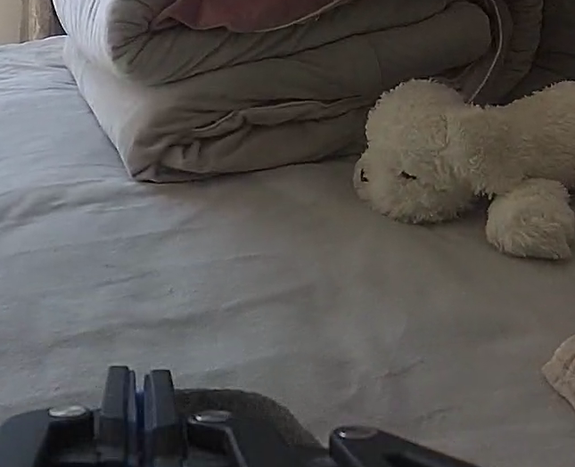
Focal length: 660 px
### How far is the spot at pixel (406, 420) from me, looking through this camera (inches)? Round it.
14 inches

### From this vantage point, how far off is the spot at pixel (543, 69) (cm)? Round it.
78 centimeters

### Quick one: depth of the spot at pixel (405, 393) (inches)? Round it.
14 inches

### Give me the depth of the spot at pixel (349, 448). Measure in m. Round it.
0.09 meters

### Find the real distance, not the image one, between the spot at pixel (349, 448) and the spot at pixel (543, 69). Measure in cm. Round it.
80 centimeters

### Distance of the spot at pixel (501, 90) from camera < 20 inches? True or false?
false

